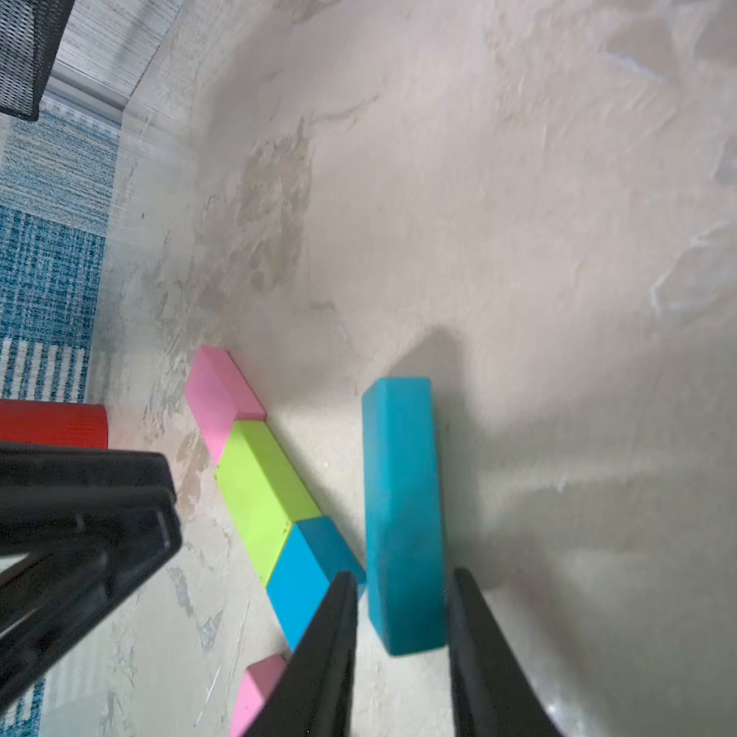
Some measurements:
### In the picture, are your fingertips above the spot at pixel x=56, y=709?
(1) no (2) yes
2

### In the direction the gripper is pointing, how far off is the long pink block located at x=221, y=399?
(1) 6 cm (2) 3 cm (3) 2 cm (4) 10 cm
4

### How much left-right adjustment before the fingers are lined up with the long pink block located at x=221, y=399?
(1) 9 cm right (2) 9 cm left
2

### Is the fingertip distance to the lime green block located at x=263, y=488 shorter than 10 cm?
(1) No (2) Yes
2

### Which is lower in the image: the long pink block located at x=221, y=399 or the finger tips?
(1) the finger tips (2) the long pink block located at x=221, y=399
1

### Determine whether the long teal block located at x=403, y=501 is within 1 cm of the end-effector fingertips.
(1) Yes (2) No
2

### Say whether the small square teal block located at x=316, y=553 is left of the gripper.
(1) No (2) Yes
2

